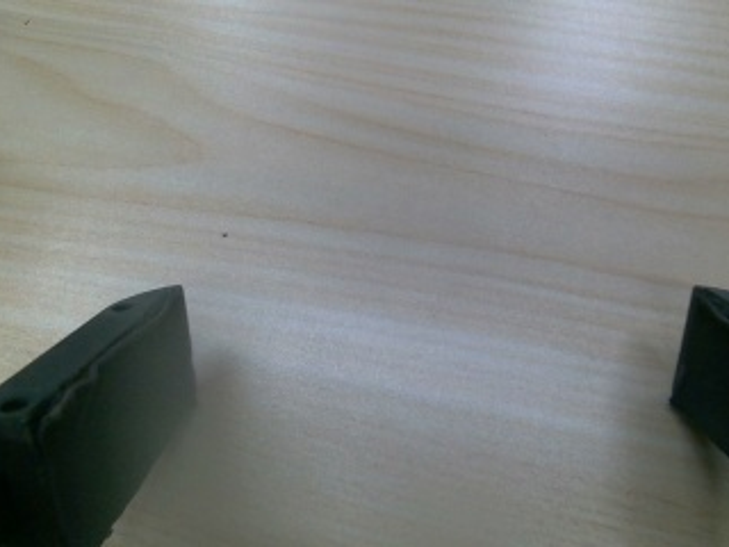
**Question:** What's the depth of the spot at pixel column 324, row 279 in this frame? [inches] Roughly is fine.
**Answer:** 5 inches

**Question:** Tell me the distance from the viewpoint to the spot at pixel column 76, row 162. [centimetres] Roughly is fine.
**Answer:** 14 centimetres

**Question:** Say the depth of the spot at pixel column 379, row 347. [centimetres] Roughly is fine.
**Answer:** 12 centimetres

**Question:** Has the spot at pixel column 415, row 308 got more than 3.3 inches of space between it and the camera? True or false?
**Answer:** true

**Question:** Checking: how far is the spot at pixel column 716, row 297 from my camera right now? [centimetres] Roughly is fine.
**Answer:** 8 centimetres

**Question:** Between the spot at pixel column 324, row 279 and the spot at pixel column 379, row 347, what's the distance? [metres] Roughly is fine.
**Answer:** 0.02 metres

